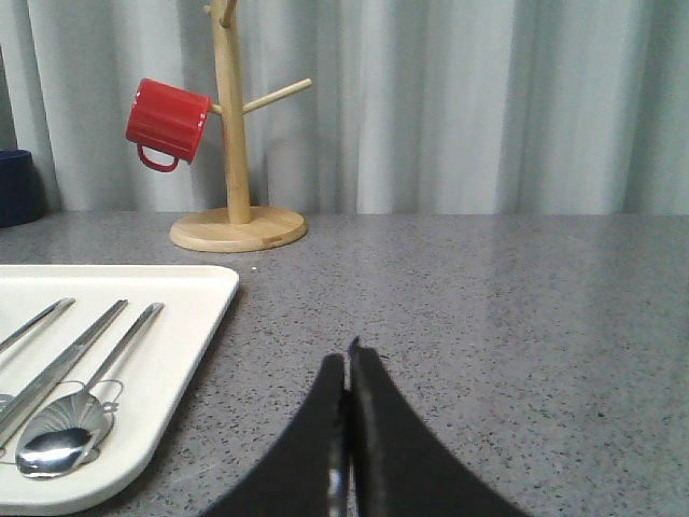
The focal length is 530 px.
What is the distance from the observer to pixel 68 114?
2.175 ft

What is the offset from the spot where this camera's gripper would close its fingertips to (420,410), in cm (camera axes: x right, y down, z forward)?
(4.0, 5.8, 17.4)

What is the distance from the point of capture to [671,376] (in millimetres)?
322

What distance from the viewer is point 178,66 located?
24.76 inches

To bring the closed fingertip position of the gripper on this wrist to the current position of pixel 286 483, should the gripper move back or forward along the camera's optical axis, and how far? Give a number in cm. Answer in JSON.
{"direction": "back", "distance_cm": 4.8}

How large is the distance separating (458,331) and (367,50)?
37.6 cm

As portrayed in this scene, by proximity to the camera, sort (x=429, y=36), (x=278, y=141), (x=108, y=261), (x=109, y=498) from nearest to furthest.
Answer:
(x=109, y=498) → (x=108, y=261) → (x=429, y=36) → (x=278, y=141)

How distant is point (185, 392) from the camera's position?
12.10 inches

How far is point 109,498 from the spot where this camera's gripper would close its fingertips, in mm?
174

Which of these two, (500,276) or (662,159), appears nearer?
(500,276)

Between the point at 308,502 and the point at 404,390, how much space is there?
253 millimetres

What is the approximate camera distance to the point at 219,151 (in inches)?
26.90

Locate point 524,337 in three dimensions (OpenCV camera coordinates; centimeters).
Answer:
(12.7, 6.3, 36.7)

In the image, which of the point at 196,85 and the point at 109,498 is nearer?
the point at 109,498

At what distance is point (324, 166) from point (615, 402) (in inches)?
18.12

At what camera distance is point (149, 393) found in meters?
0.304

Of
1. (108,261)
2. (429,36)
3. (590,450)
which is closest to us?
(590,450)

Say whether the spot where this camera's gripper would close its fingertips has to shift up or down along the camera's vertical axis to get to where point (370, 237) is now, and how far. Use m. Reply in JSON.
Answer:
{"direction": "up", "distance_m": 0.041}

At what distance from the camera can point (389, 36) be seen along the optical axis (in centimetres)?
60.3

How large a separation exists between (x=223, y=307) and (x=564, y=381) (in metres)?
0.232

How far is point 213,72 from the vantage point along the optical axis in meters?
0.650

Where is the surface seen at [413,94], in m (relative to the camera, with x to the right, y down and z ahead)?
(0.087, -0.182, 0.637)

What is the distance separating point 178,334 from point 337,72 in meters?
0.398

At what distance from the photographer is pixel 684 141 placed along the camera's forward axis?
63.8 centimetres

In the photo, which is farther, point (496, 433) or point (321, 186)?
point (321, 186)

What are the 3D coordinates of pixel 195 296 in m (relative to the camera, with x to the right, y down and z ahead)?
(-0.118, 0.041, 0.429)

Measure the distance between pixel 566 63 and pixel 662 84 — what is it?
11.7cm
